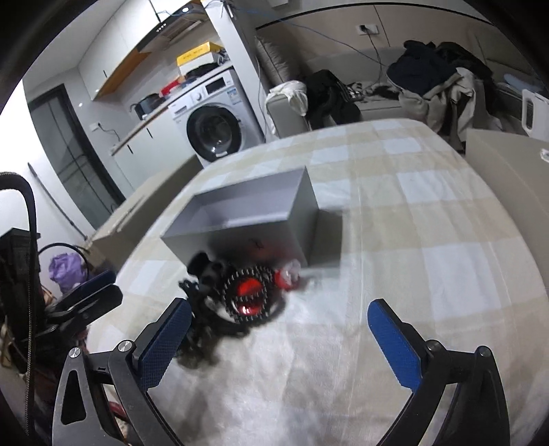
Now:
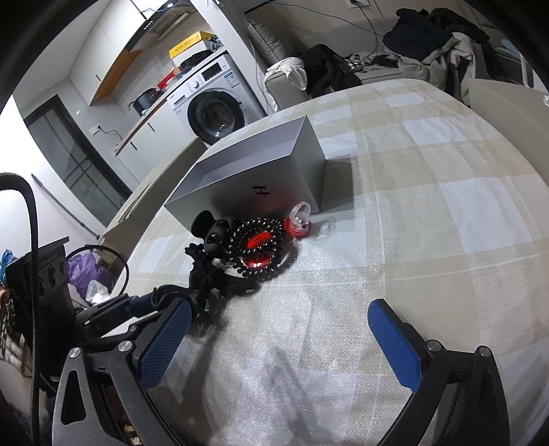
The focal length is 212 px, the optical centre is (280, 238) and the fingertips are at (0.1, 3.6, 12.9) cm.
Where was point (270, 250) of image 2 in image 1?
[261, 301]
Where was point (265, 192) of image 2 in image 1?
[259, 246]
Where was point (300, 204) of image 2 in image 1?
[291, 262]
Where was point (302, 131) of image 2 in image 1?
[299, 190]
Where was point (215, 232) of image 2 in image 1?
[210, 275]
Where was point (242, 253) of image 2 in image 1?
[235, 299]
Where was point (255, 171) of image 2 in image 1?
[253, 227]
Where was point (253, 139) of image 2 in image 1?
[252, 182]
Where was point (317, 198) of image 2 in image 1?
[307, 252]
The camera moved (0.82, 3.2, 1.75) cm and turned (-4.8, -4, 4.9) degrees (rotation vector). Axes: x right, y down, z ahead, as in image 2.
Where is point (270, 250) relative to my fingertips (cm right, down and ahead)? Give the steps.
Match in image 1: (261, 301)
Lens distortion: small
Corrected for the turn = (261, 301) rotated by (4.8, 4, -4.9) degrees = (281, 283)
Disparity in y = 283 − 250 = 33 px
Pixels from centre = 283 − 238 = 45 px
Depth = (focal length × move down − pixels from centre × move ahead) / disparity = (212 × 3.2 − 45 × 1.75) / 33 = (678.4 − 78.75) / 33 = 599.65 / 33 = 18.2 cm
Right of the camera = (x − centre x) × depth / focal length = (270 − 280) × 18.2 / 212 = -0.9 cm
Down from the camera = (y − centre y) × depth / focal length = (250 − 238) × 18.2 / 212 = 1.0 cm
Offset = (right, down, depth) − fingertips = (-0.9, 1.0, 18.2) − (0.1, 3.6, 12.9) = (-1.0, -2.6, 5.3) cm
Would the fingertips close on that exact spot? no
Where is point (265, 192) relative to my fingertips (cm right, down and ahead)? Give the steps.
Match in image 1: (259, 246)
Lens distortion: small
Corrected for the turn = (259, 246) rotated by (4.8, 4, -4.9) degrees = (274, 229)
Disparity in y = 229 − 192 = 37 px
Pixels from centre = 229 − 238 = -9 px
Depth = (focal length × move down − pixels from centre × move ahead) / disparity = (212 × 3.2 − (-9) × 1.75) / 37 = (678.4 − (-15.75)) / 37 = 694.15 / 37 = 18.8 cm
Right of the camera = (x − centre x) × depth / focal length = (265 − 280) × 18.8 / 212 = -1.3 cm
Down from the camera = (y − centre y) × depth / focal length = (192 − 238) × 18.8 / 212 = -4.1 cm
Offset = (right, down, depth) − fingertips = (-1.3, -4.1, 18.8) − (0.1, 3.6, 12.9) = (-1.4, -7.7, 5.9) cm
Would the fingertips close on that exact spot? no
